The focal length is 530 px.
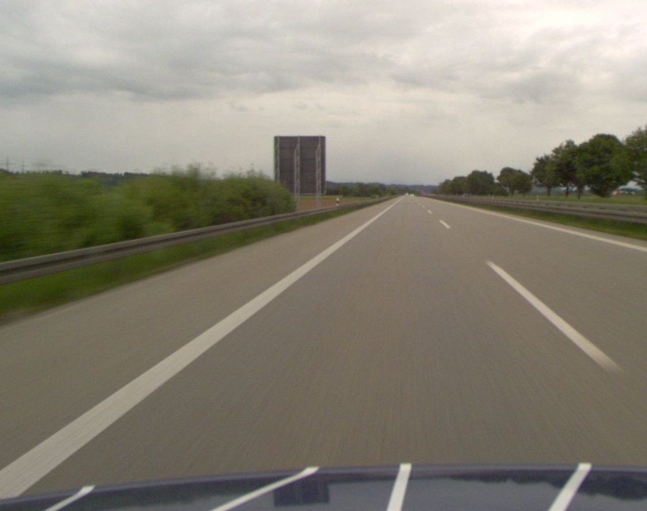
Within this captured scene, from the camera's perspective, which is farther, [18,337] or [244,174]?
[244,174]

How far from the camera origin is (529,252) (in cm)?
1294

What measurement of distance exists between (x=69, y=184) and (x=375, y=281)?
10380mm

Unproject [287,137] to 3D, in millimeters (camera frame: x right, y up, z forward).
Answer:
(-2786, 10193, 45956)

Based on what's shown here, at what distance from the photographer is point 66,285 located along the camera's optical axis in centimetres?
970

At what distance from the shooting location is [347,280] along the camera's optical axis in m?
10.3

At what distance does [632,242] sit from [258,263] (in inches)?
407

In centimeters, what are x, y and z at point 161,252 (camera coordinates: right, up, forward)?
(-352, 13, 1275)

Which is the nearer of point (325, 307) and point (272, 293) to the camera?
point (325, 307)

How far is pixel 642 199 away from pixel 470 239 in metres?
42.4

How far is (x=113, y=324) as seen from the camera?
793 centimetres

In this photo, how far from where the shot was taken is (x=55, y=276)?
9248 millimetres

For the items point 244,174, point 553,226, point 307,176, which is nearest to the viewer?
point 553,226

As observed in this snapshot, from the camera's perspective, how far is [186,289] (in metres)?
10.5

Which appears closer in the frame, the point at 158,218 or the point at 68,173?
the point at 68,173

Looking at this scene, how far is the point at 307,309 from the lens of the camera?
8.06m

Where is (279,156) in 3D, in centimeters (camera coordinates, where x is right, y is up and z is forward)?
(-346, 853, 4614)

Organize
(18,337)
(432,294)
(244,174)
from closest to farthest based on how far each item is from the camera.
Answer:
1. (18,337)
2. (432,294)
3. (244,174)

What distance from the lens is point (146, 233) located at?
18.6 metres

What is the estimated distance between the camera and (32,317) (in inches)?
332

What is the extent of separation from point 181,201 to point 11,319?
49.7ft

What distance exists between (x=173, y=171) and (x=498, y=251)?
52.5 ft

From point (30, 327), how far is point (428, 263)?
24.6 feet
